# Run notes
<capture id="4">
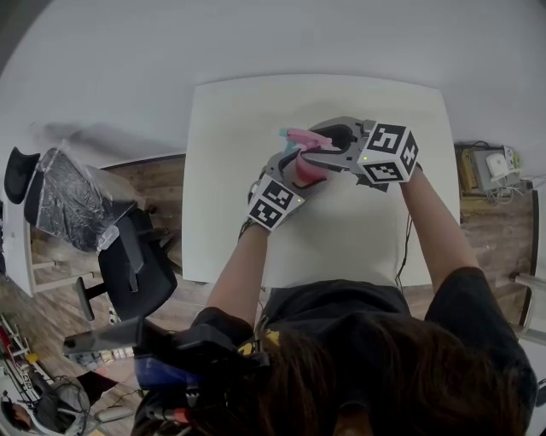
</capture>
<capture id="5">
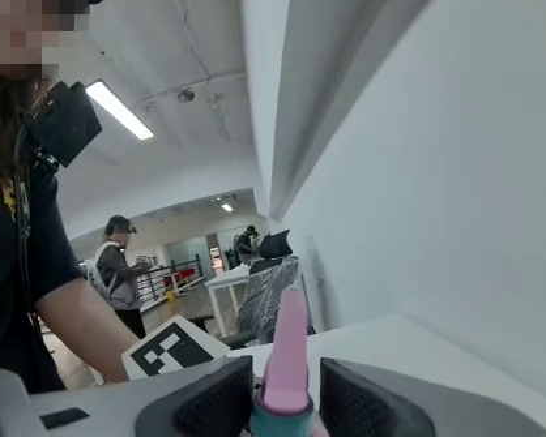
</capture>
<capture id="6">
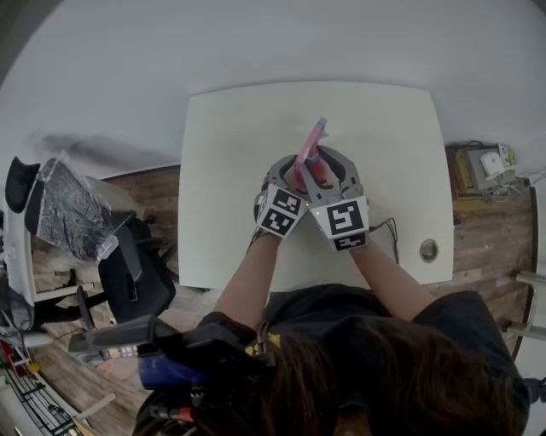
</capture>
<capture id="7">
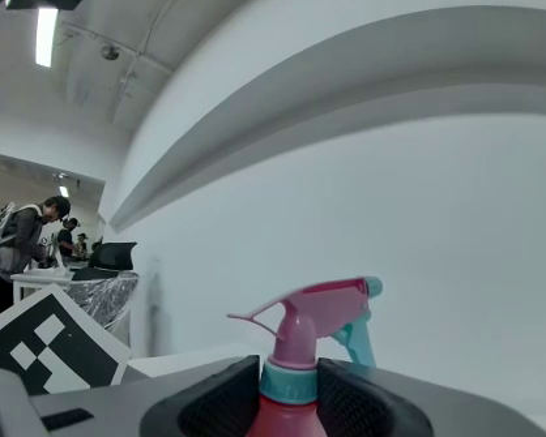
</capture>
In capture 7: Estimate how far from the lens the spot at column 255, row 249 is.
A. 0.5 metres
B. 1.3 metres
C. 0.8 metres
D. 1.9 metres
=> A. 0.5 metres
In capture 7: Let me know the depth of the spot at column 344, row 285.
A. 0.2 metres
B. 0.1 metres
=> B. 0.1 metres
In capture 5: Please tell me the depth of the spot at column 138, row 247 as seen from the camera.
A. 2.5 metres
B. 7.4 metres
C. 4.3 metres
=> C. 4.3 metres
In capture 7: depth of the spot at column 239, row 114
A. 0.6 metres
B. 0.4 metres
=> A. 0.6 metres
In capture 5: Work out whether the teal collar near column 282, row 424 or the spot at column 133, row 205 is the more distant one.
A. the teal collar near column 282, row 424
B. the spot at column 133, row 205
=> B. the spot at column 133, row 205
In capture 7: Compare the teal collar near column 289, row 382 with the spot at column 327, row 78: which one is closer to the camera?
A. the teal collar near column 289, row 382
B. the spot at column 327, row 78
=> A. the teal collar near column 289, row 382
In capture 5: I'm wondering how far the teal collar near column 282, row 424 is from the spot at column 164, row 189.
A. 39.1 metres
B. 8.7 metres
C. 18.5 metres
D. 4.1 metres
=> D. 4.1 metres
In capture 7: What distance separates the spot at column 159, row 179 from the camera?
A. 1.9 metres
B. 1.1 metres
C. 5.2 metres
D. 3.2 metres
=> B. 1.1 metres
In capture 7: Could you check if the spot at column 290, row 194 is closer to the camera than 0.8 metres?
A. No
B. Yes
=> B. Yes
